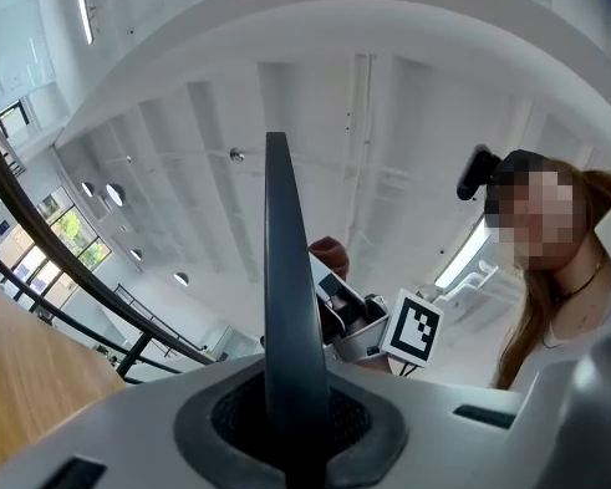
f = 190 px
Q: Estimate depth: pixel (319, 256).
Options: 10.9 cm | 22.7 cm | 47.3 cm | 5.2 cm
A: 22.7 cm
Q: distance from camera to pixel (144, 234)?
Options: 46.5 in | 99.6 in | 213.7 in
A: 213.7 in
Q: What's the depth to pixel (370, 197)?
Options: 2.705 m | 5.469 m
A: 2.705 m
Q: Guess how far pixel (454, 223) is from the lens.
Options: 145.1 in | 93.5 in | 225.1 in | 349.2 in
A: 93.5 in
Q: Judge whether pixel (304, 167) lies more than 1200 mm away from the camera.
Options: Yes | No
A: Yes
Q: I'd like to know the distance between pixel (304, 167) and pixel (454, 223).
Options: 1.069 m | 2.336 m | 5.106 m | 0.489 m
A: 2.336 m
